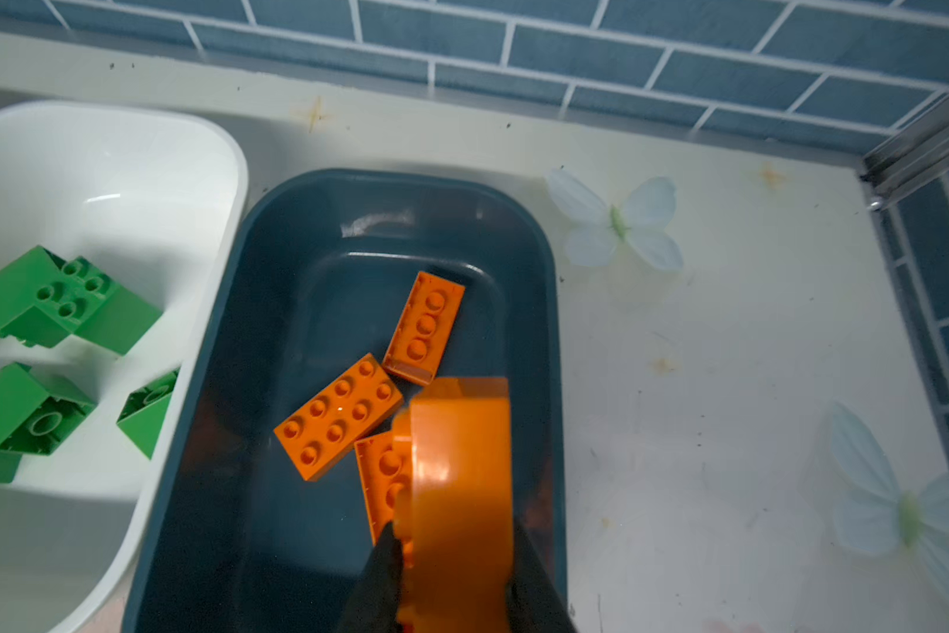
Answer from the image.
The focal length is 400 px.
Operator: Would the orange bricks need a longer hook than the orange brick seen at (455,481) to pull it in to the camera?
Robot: Yes.
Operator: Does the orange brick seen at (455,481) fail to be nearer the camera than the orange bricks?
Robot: No.
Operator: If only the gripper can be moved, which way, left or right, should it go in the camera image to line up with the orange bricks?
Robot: Left.
